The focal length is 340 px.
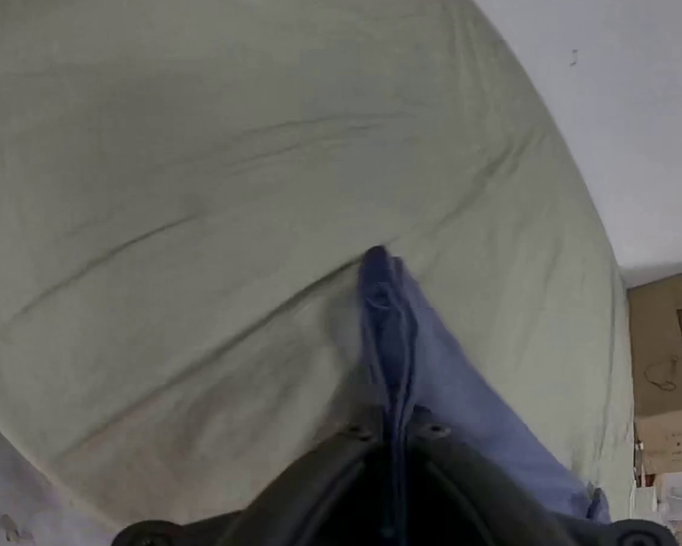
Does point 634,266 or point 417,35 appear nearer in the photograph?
point 417,35

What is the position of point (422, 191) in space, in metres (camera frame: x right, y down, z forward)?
(0.064, -0.066, 0.262)

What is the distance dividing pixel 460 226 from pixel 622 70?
958 mm

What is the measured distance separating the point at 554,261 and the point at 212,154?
47.2 cm

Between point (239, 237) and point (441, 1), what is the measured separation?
0.660m

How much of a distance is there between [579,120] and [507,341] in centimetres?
95.9

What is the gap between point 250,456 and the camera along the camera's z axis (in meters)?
0.128

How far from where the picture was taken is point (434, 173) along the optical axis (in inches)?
11.08

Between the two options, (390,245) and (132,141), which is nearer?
(132,141)

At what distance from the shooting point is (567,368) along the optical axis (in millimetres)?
373

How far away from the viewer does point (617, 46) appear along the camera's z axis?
60.2 cm

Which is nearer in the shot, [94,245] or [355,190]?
[94,245]

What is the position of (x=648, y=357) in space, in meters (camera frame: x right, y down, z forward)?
(1.006, 0.290, 0.786)

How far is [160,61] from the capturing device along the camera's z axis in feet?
0.486

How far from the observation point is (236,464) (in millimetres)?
122

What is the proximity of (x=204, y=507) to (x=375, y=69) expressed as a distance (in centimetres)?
33.2

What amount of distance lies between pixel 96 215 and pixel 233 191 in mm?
67

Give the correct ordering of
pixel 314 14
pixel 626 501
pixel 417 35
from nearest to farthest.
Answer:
pixel 314 14
pixel 417 35
pixel 626 501

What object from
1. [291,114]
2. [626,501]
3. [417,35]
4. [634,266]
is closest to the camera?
[291,114]

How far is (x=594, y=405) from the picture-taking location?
0.426 metres

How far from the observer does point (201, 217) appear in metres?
0.148

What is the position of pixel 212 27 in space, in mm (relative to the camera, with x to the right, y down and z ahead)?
(-90, -156, 174)

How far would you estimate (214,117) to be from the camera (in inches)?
6.44
